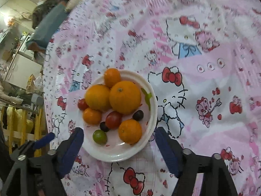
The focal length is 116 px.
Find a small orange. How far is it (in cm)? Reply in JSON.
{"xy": [129, 131], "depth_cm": 18.8}
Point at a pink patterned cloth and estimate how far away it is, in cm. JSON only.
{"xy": [208, 105], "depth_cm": 14.9}
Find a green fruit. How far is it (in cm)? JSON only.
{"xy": [100, 137], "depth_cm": 23.0}
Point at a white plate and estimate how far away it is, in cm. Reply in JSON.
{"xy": [150, 124], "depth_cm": 18.7}
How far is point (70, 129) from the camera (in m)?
0.30
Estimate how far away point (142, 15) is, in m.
0.27
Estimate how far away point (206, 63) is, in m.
0.16
